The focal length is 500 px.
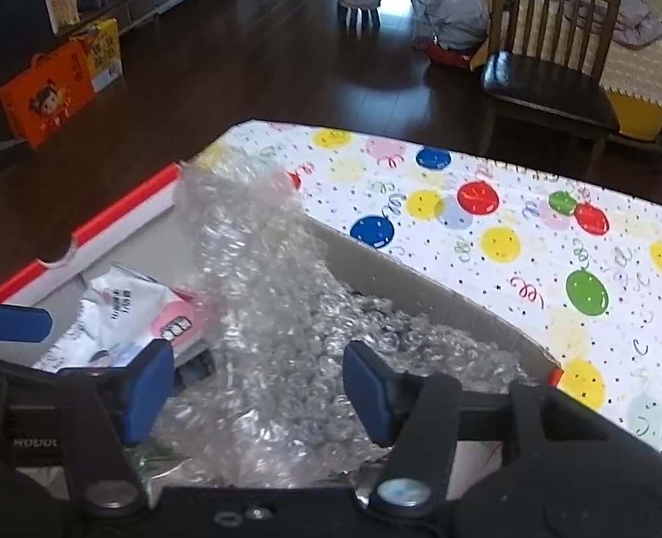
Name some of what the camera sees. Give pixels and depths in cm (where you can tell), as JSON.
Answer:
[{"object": "counter", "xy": [504, 221], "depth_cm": 45.6}, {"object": "bubble wrap", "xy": [271, 348]}]

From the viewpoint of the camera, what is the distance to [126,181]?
5.403ft

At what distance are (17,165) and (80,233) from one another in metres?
1.87

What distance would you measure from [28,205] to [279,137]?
1.44 meters

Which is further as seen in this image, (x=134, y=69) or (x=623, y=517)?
(x=134, y=69)

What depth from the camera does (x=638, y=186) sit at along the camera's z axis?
64.64 inches

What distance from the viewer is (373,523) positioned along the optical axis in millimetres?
55

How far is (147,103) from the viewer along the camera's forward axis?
2.05 m

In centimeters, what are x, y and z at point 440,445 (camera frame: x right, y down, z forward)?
(1.8, 2.7, 7.3)

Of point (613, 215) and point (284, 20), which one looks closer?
point (613, 215)

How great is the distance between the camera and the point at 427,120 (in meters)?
1.97

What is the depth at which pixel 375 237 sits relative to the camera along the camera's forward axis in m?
0.44

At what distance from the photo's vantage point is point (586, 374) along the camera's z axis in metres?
0.34

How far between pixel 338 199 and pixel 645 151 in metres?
1.87

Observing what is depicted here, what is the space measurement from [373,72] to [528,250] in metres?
2.06

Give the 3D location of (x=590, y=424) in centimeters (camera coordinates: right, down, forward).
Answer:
(4.9, 2.9, 8.0)

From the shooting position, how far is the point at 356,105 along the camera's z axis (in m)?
2.04

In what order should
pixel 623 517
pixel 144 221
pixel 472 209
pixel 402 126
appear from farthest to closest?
1. pixel 402 126
2. pixel 472 209
3. pixel 144 221
4. pixel 623 517
